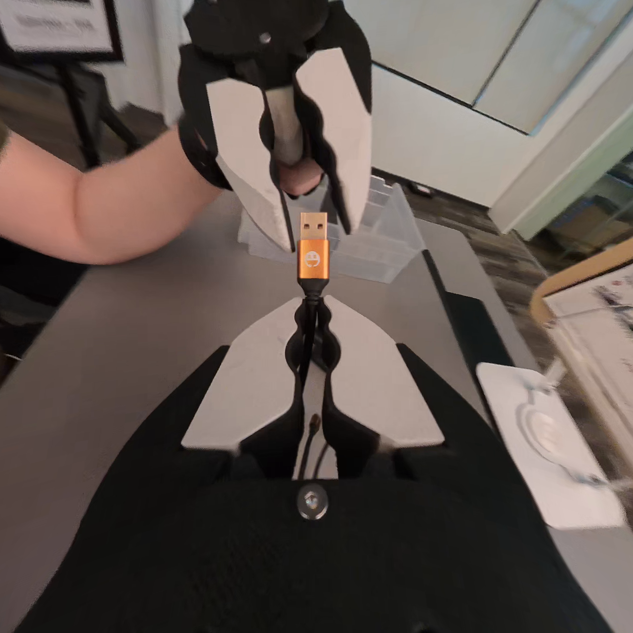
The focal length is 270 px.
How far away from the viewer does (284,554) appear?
4.4 cm

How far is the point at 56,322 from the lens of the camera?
291 millimetres

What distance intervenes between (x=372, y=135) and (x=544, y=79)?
1.480 m

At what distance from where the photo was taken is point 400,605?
3.9cm

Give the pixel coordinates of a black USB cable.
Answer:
[308,346]

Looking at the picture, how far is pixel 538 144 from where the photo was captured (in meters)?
2.620

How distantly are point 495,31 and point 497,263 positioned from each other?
5.828 ft

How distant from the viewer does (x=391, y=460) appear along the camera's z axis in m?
0.062

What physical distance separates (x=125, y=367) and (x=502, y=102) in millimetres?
3438

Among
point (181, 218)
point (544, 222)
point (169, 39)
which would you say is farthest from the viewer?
point (544, 222)

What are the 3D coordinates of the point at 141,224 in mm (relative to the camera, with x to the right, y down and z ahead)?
(-196, -104, 299)

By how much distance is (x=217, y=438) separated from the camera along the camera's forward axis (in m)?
0.065

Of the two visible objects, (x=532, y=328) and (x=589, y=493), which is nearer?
(x=589, y=493)

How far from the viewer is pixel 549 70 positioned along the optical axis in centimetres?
221.9

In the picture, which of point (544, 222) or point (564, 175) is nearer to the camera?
point (564, 175)

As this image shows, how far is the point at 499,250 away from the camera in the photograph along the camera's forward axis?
8.650ft

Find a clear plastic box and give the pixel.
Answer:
(380, 246)

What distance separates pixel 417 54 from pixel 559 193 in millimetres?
1969

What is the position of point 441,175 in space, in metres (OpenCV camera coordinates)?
(1.327, -1.502, 2.825)
